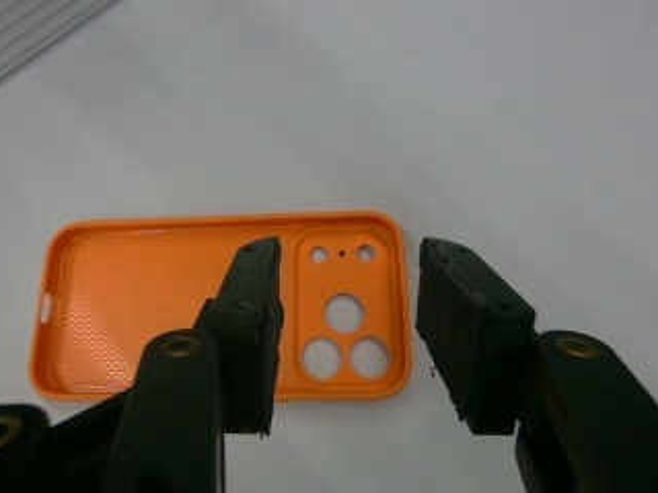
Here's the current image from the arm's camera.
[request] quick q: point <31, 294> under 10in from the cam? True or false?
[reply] true
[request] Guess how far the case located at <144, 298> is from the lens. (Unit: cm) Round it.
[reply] The camera is 19cm from the case located at <144, 298>.
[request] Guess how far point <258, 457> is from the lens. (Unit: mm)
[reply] 175mm from the camera.
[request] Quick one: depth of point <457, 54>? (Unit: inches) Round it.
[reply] 9in from the camera.
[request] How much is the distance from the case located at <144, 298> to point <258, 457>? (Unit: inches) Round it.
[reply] My estimate is 3in.
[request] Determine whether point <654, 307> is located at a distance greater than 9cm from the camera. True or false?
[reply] true
